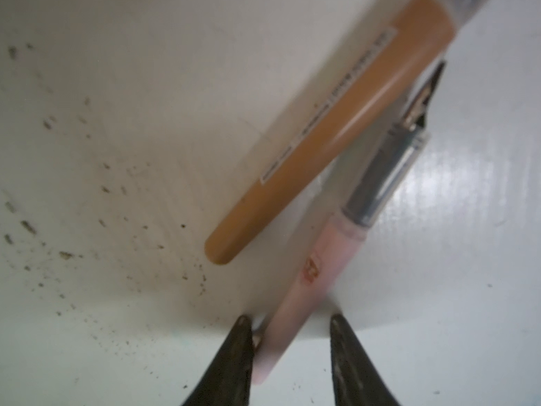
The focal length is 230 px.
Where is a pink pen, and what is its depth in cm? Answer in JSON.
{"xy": [404, 140], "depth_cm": 5.6}
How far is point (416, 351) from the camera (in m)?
0.099
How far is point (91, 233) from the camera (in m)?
0.078
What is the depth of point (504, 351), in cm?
9.7
